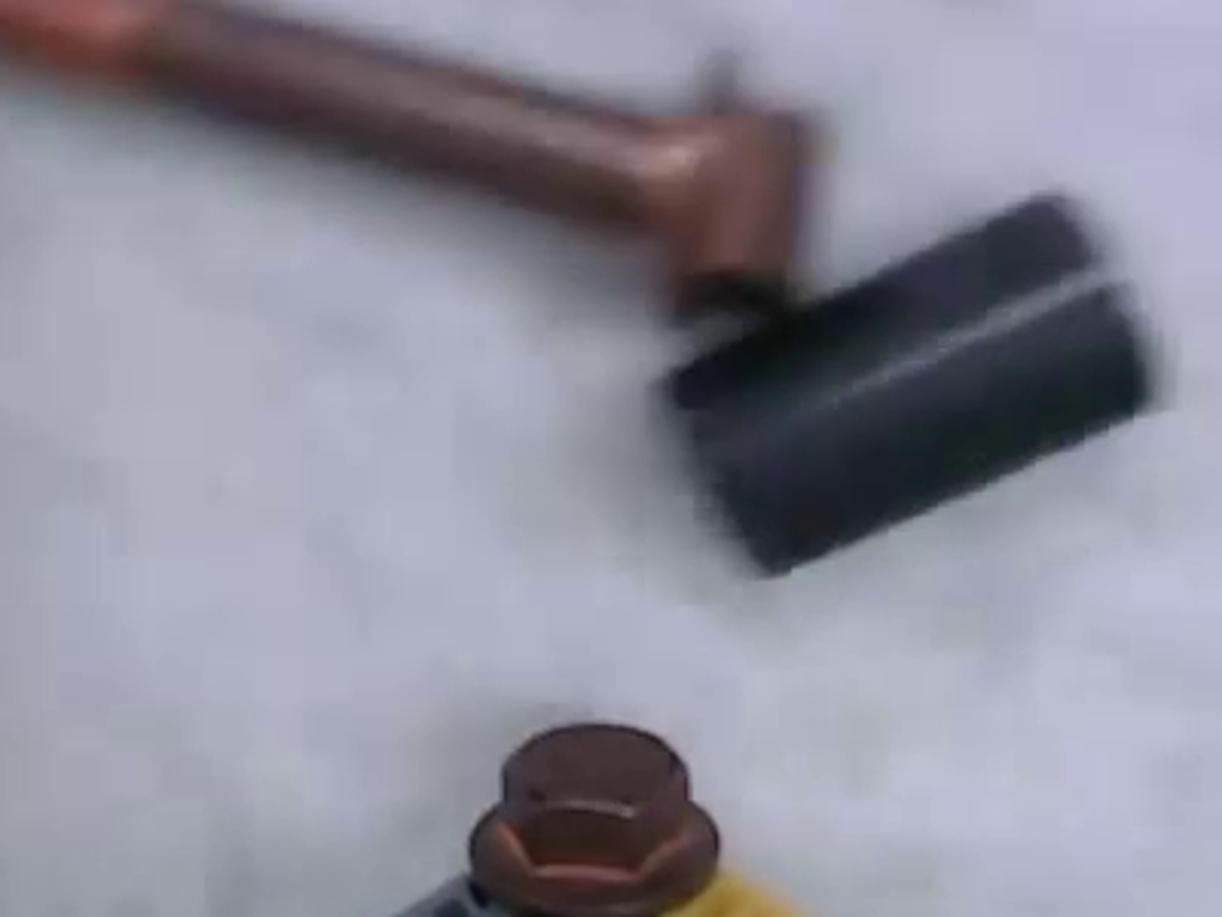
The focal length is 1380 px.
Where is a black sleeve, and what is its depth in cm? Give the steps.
Position in the image: (905, 426)
Edges: (706, 482), (1122, 289)
Apparent span = √((1122 − 706)² + (482 − 289)²) = 459 px
Actual span ≈ 3.8 cm
Distance = focal length × actual span ÷ apparent span = 1380 × 3.8 ÷ 459 = 11.4 cm
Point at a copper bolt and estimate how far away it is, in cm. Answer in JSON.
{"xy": [591, 826], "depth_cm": 11.8}
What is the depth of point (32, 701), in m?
0.142
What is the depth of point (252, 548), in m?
0.135
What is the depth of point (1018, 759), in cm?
14.3
